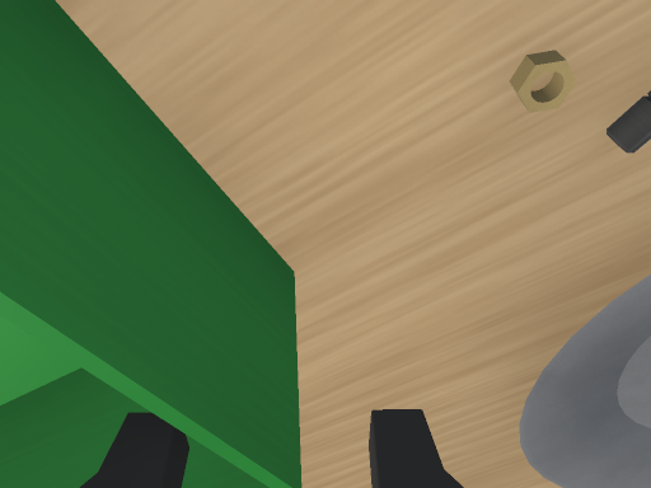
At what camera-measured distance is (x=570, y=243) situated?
0.584 ft

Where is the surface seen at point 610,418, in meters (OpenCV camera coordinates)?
(0.132, 0.081, 0.245)

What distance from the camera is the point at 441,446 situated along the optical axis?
0.265m

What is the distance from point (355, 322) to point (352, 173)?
2.61 inches

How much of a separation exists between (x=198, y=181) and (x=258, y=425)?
6.5cm

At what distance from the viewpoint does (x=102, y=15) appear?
0.396 feet

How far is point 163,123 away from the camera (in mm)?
138

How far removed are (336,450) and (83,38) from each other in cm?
21.3

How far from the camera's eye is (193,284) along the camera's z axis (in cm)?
11.8

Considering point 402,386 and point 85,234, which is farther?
point 402,386

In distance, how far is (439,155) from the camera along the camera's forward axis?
0.151 meters

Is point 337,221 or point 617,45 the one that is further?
point 337,221

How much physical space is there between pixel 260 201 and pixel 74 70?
0.203ft

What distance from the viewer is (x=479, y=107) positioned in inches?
5.60

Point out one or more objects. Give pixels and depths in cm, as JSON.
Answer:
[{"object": "nut", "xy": [552, 89], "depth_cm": 13.7}]

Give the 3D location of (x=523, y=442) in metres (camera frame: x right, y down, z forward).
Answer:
(0.087, 0.087, 0.232)

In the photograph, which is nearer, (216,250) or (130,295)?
(130,295)

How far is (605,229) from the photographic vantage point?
0.175 meters
